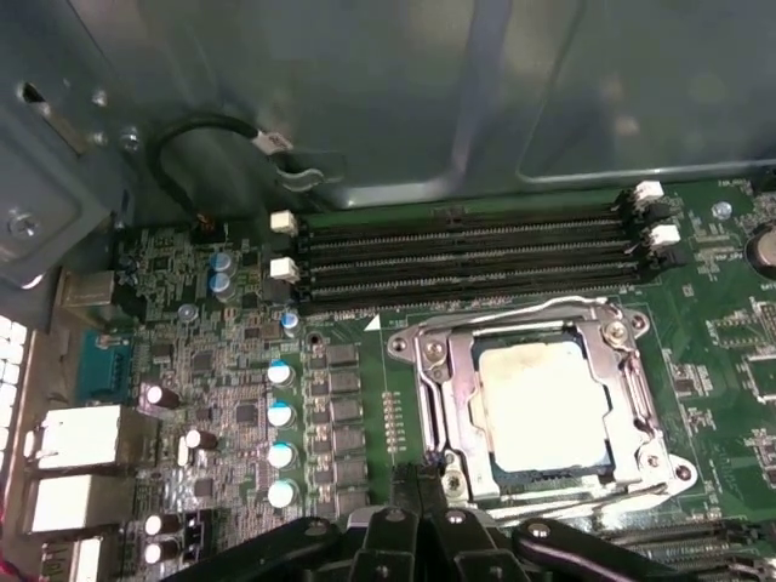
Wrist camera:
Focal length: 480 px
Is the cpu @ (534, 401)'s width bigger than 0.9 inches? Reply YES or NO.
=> YES.
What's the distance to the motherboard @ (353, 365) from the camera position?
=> About 7.1 inches.
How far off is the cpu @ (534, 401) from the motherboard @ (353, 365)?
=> About 2.6 inches.
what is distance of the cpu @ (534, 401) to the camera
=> About 6.7 inches.
